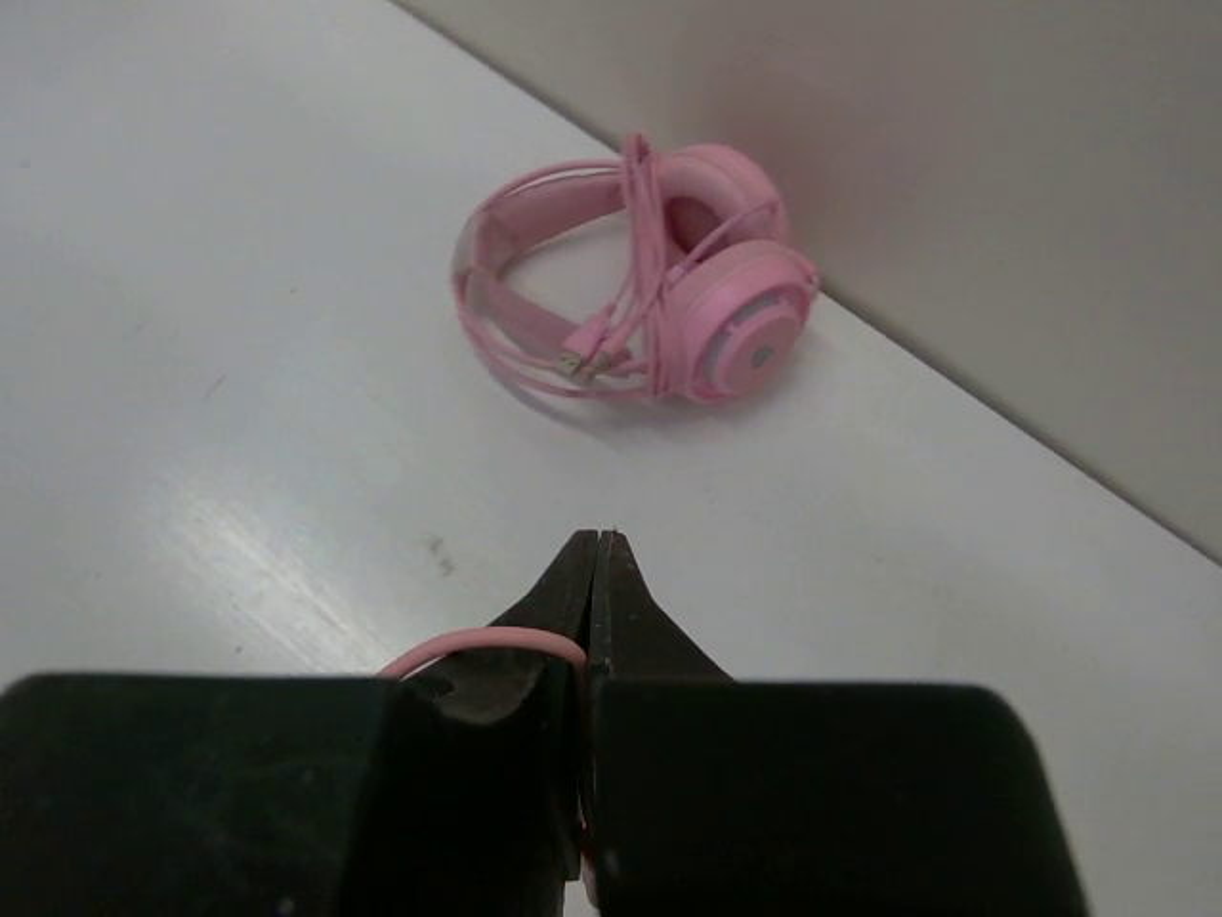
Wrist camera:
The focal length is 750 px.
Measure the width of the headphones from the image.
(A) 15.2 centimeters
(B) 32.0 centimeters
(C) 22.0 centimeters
C
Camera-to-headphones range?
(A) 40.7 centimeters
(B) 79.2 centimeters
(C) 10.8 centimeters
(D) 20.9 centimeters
A
